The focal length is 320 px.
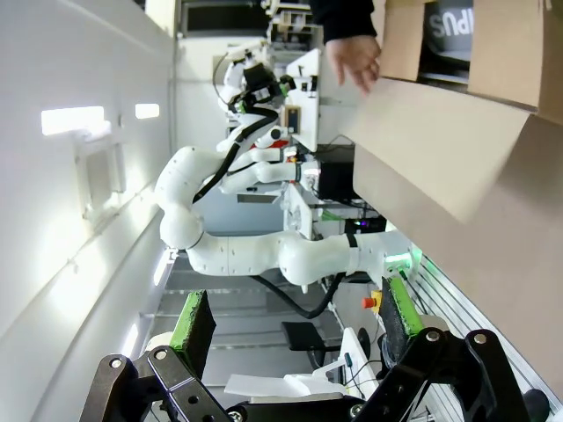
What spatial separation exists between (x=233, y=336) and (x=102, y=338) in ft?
5.966

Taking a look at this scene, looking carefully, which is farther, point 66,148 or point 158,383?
point 66,148

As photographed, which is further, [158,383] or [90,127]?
[90,127]

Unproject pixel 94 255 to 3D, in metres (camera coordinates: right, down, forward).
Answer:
(-1.941, 0.388, 2.915)

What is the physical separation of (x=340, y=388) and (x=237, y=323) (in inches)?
145.98

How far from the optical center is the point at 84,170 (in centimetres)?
272.7

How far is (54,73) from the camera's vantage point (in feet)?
6.683

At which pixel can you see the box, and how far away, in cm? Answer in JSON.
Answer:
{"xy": [422, 132], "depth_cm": 40.5}

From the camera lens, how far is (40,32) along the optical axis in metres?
1.702

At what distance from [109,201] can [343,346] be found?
10.378ft

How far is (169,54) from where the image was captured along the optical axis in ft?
16.119

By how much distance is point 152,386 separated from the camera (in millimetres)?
94

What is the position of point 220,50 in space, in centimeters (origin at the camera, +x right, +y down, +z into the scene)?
(-111.1, -301.5, 516.4)

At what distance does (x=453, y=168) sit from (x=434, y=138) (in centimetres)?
5.6

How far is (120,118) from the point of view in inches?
135.90

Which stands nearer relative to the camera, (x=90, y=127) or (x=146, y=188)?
(x=90, y=127)

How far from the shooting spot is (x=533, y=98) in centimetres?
20.8

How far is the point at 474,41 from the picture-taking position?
0.877 ft
